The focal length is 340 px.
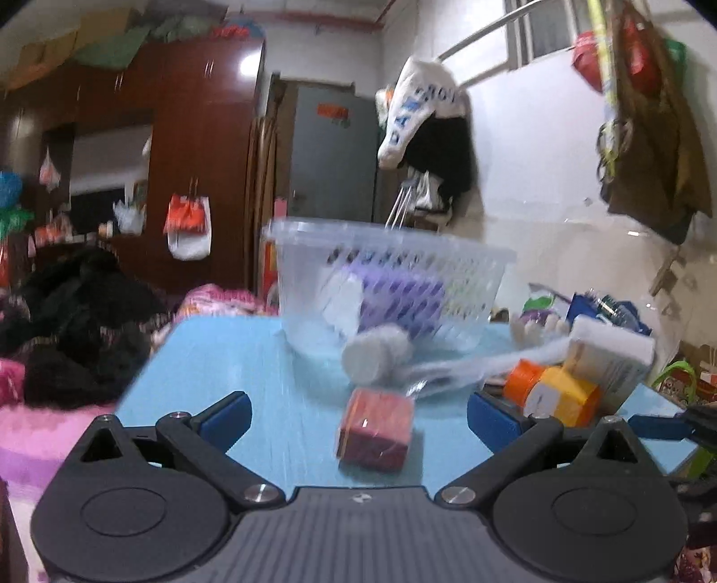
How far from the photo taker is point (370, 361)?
268 mm

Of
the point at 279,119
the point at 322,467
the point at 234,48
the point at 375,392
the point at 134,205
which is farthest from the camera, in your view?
the point at 279,119

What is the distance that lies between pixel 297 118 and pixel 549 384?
269.4 cm

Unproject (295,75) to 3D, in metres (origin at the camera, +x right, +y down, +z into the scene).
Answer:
(-0.545, -2.129, 2.303)

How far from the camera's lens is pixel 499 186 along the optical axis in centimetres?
119.6

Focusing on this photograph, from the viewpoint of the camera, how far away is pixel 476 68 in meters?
1.194

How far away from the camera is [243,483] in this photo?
6.4cm

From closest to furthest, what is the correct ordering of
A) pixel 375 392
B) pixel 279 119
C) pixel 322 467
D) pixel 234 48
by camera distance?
pixel 322 467 < pixel 375 392 < pixel 234 48 < pixel 279 119

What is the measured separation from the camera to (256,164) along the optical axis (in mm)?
2272

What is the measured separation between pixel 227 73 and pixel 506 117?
1.909m

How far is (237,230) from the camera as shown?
2184mm

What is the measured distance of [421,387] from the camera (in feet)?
0.873

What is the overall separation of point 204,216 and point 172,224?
0.786ft

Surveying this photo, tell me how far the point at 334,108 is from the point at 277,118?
48.8cm

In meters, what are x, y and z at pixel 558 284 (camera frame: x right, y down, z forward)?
(0.659, -0.115, 0.948)

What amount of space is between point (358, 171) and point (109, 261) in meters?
2.079

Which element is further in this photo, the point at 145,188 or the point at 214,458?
the point at 145,188

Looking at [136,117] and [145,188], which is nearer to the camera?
[136,117]

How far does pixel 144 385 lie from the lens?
0.232 metres

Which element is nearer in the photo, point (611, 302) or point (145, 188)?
point (611, 302)

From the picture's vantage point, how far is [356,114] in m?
2.385

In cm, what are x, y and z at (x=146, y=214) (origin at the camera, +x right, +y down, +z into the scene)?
(-149.9, -74.5, 193.8)

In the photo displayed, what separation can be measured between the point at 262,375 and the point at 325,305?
0.287 feet
